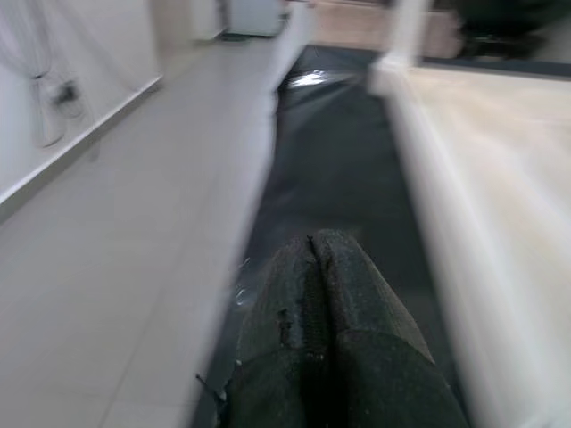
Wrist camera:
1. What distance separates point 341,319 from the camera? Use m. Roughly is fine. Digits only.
0.07
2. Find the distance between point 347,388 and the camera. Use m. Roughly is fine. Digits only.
0.06
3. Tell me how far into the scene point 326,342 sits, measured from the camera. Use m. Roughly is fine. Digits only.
0.06
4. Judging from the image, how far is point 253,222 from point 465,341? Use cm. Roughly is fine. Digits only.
17
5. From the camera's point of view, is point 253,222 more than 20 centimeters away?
Yep.
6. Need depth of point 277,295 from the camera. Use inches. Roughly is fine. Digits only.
3
